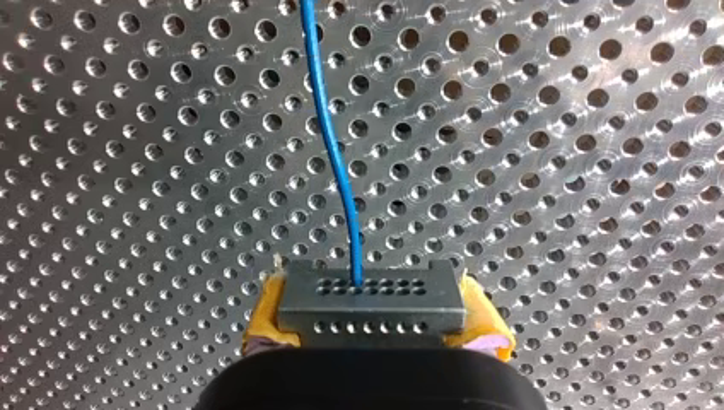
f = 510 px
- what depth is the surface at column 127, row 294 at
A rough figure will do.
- Roughly 12 in.
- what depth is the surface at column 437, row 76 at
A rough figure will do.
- Roughly 9 in.
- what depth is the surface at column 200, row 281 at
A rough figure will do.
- Roughly 12 in.
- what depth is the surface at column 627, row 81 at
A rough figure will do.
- Roughly 8 in.
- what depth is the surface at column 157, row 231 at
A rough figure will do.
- Roughly 11 in.
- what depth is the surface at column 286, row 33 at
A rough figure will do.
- Roughly 9 in.
